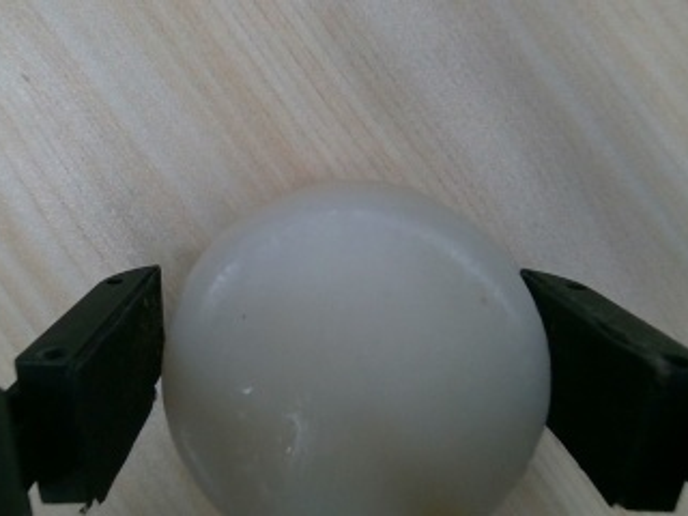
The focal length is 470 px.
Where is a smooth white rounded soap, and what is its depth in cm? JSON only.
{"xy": [357, 360], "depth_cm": 6.2}
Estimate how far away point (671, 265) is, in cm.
10.6
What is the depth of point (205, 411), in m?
0.07
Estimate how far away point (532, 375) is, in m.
0.07
